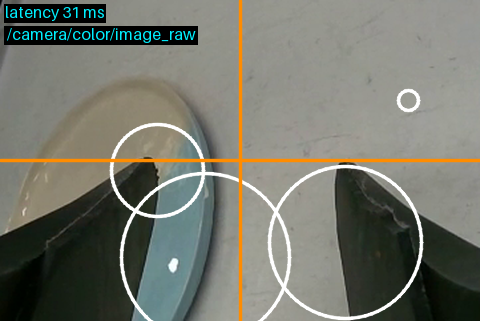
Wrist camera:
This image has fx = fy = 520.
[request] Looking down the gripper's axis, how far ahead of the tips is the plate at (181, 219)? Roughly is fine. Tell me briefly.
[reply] I'd say 0.06 meters.
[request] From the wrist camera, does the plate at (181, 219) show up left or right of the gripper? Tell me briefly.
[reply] From what I can see, left.
